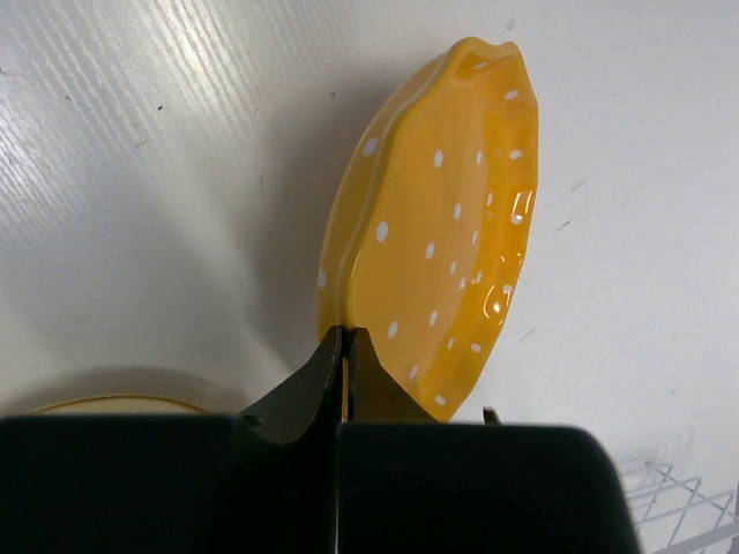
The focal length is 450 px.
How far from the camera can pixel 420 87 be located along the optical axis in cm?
17.5

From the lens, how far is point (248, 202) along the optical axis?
22.1cm

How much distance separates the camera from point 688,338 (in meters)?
0.459

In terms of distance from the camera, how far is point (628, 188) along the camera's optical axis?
0.338 m

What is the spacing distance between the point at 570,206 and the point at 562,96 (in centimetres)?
7.6

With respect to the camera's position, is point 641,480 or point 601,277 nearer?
point 601,277

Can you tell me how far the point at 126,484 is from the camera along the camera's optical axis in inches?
1.21

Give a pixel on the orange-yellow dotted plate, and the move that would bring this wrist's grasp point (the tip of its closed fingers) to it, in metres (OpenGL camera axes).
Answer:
[445, 242], offset (0.046, 0.037, -0.088)

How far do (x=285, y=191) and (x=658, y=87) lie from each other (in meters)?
0.276

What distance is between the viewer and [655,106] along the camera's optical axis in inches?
12.59

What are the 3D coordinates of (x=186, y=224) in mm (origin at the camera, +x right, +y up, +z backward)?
(-85, 26, -212)

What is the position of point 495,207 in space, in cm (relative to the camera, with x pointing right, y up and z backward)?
(7.6, 4.3, -26.9)

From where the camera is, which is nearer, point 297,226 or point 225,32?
point 225,32

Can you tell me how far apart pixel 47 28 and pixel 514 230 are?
0.244 m

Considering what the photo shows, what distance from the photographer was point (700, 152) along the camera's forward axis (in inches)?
14.20

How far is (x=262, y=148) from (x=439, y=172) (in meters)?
0.085

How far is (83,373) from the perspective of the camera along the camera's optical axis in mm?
214

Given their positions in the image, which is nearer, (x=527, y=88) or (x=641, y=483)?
(x=527, y=88)
